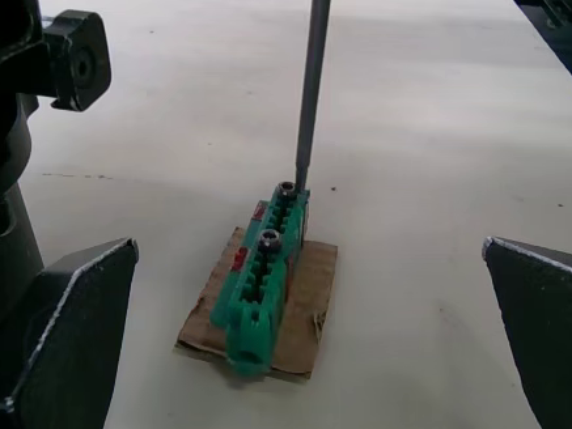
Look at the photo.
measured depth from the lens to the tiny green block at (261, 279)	0.109 m
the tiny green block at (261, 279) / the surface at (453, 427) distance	0.047 m
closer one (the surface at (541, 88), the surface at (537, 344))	the surface at (537, 344)
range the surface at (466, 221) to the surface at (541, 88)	0.117 m
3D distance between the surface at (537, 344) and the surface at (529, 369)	0.005 m
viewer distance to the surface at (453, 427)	0.098 m
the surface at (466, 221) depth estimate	0.150 m
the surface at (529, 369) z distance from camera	0.084 m
